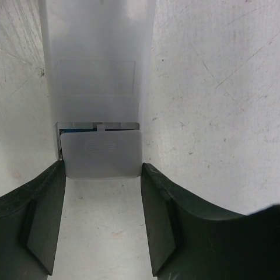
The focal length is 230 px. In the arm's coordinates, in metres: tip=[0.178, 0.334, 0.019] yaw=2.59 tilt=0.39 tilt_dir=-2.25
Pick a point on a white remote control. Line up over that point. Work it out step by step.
White remote control: pixel (96, 76)
Where the gripper would land: (102, 168)
Gap right in the image ≈ -0.003 m
Gap up in the image ≈ 0.059 m
Image right, in the arm's axes = (cos(yaw), sin(yaw)) = (cos(2.59), sin(2.59)) = (-0.852, 0.524)
Image up, in the arm's axes = (-sin(yaw), cos(yaw)) = (-0.524, -0.852)
Move = gap right · image right + gap up · image up = -0.003 · (-0.852, 0.524) + 0.059 · (-0.524, -0.852) = (-0.028, -0.052) m
New position = tip + move = (0.178, 0.334) + (-0.028, -0.052) = (0.150, 0.282) m
Length of the move = √((-0.028)² + (-0.052)²) = 0.059 m
Lined up already (within 0.02 m)? 0.059 ≥ 0.02, so no
